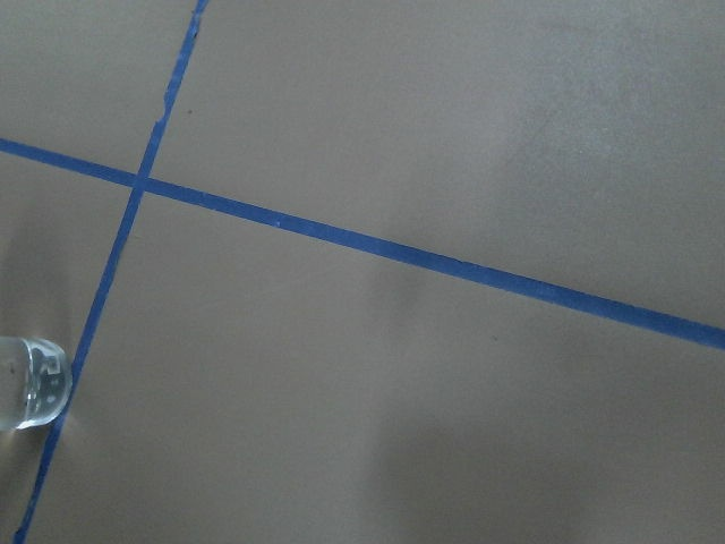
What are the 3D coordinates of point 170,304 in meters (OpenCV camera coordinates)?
(-0.130, 0.023, 0.351)

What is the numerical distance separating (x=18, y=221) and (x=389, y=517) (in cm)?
34.3

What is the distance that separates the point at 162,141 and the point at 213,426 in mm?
200

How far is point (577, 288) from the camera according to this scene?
0.28 m

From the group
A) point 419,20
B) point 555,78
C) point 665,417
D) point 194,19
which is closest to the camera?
point 665,417

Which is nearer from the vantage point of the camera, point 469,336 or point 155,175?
point 469,336

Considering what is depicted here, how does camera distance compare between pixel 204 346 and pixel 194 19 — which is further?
pixel 194 19

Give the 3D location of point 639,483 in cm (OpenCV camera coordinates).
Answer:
(14.0, 10.8, 26.5)

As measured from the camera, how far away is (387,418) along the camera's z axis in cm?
30.3

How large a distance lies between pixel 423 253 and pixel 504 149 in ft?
0.25

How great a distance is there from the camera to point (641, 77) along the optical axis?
0.29 metres

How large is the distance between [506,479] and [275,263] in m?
0.18

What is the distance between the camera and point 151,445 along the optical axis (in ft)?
1.12

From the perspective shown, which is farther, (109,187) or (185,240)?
(109,187)

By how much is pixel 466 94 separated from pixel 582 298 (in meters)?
0.14

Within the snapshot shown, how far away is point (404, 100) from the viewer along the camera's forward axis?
0.33 metres

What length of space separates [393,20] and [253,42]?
99mm

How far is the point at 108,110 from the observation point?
1.273ft

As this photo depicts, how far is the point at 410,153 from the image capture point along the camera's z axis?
32.1 cm

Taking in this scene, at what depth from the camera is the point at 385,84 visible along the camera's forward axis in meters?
0.33

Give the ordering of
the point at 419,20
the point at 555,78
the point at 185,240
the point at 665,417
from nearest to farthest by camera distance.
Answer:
1. the point at 665,417
2. the point at 555,78
3. the point at 419,20
4. the point at 185,240

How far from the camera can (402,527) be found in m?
0.29

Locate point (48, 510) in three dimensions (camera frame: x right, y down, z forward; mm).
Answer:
(-215, 164, 355)
